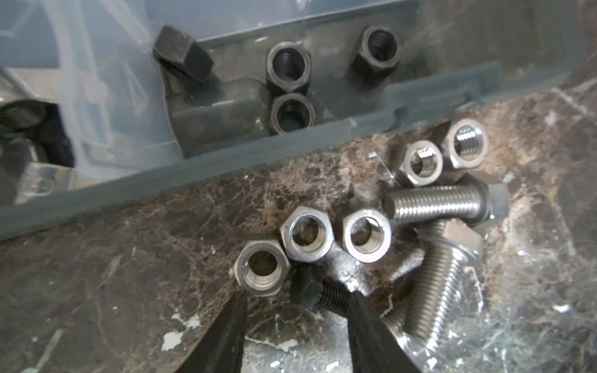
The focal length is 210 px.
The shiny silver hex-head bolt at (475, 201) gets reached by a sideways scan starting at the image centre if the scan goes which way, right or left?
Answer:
right
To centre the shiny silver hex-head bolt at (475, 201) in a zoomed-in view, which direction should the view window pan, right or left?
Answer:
right
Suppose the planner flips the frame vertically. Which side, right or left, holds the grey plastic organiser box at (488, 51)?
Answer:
right
